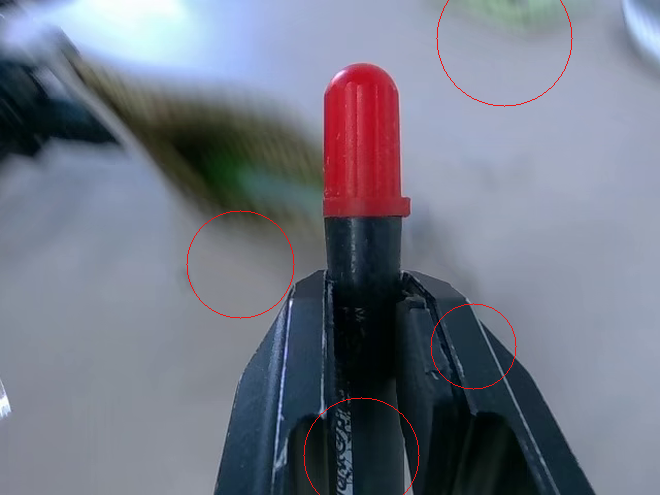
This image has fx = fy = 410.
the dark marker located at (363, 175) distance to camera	3.3 inches.
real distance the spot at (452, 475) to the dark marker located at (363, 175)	2.2 inches.
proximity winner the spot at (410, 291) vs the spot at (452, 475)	The spot at (452, 475).
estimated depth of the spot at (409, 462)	2.8 inches.
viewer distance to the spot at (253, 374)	2.6 inches.
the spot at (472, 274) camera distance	7.1 inches.
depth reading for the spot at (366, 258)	3.3 inches.
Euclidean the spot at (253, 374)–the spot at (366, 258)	1.3 inches.
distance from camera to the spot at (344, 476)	3.2 inches.
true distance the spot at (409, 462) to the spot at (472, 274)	4.9 inches.
